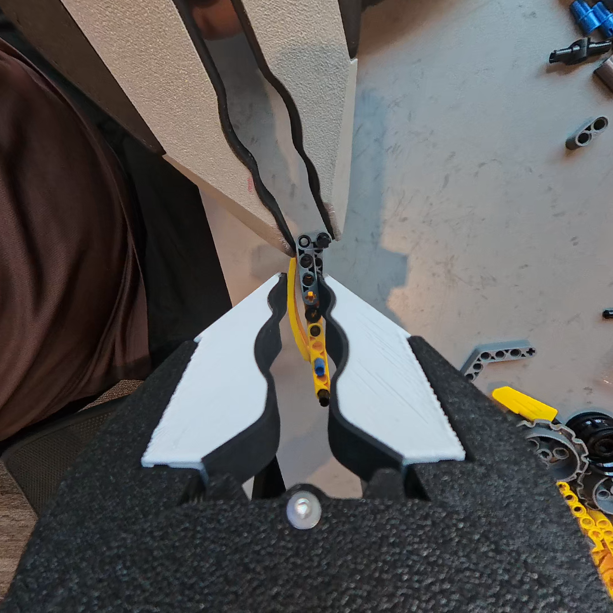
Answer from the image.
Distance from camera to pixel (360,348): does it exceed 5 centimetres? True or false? true
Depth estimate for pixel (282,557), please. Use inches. about 1.8 inches
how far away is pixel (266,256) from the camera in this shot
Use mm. about 204 millimetres
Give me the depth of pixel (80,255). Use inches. about 10.3 inches
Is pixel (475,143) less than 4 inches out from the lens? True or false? false
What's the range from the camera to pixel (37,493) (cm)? about 29.0 centimetres
